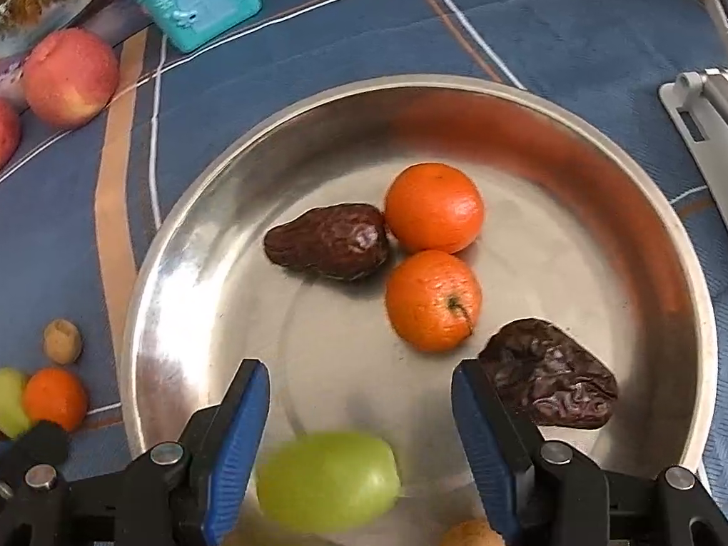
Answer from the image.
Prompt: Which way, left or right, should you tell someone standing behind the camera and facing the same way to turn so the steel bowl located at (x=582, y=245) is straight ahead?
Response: right

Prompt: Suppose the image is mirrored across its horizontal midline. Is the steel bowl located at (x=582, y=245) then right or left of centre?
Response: right

